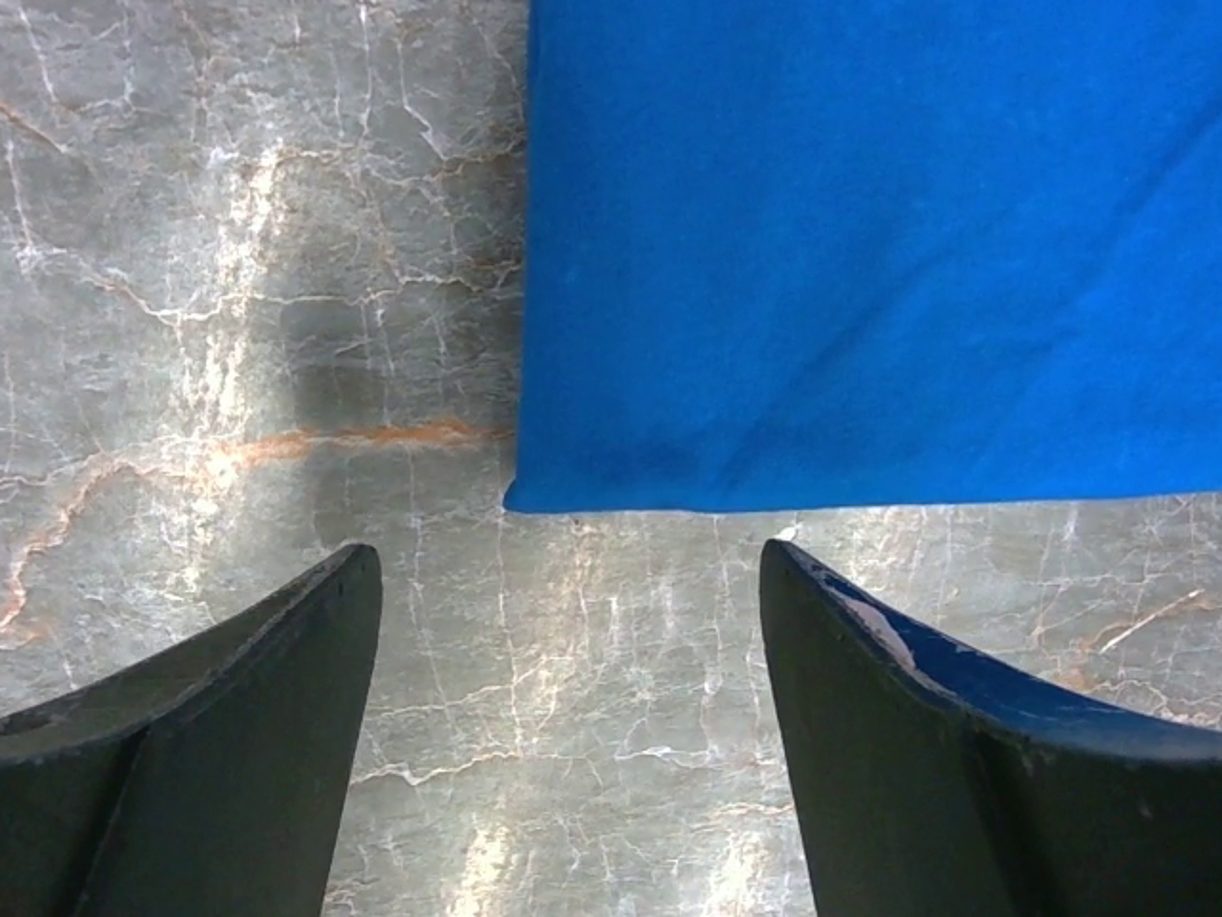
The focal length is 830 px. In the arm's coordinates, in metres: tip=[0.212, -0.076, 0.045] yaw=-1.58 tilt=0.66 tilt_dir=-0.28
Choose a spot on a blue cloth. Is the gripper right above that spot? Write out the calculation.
Blue cloth: at (953, 239)
Spot straight below the gripper: (539, 514)
Gap right in the picture ~ 0.089 m
Gap up in the picture ~ 0.057 m
Picture right, in the arm's axes = (cos(yaw), sin(yaw)) = (cos(-1.58), sin(-1.58)) = (-0.009, -1.000)
Picture up, in the arm's axes = (-sin(yaw), cos(yaw)) = (1.000, -0.009)
Move = gap right * picture right + gap up * picture up = 0.089 * (-0.009, -1.000) + 0.057 * (1.000, -0.009) = (0.056, -0.090) m
New position = tip + move = (0.212, -0.076) + (0.056, -0.090) = (0.268, -0.166) m
Length of the move = sqrt(0.056**2 + (-0.090)**2) = 0.106 m
Lined up (within 0.02 m)? 0.106 >= 0.02, so no
